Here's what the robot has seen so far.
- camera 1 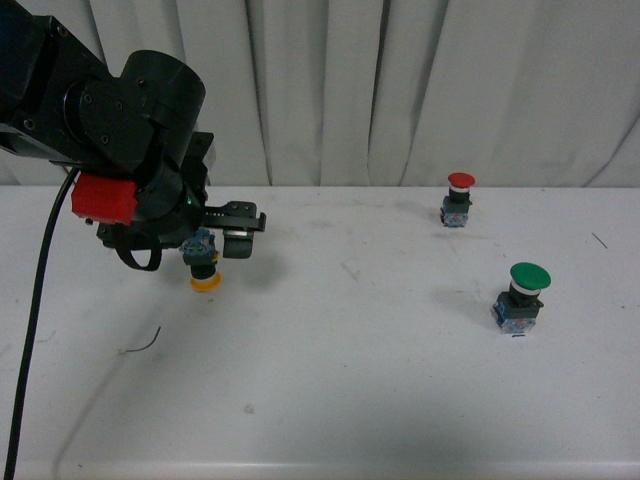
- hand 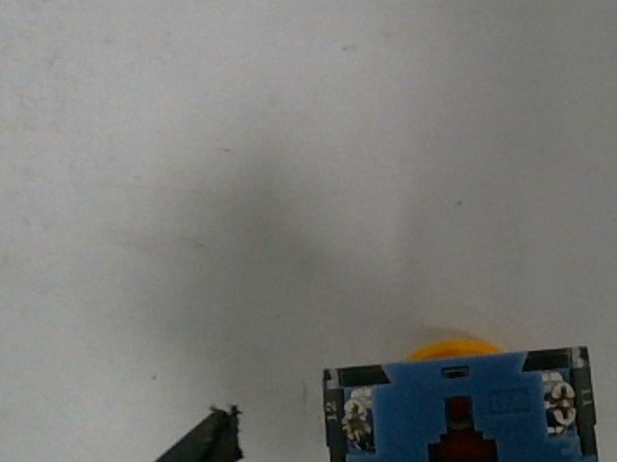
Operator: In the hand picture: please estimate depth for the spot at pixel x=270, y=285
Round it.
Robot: around 17 centimetres
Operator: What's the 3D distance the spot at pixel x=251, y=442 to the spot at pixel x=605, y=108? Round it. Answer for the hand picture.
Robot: around 12 centimetres
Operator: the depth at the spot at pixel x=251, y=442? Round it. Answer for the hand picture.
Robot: around 16 centimetres
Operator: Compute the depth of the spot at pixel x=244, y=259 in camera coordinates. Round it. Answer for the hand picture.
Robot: around 17 centimetres
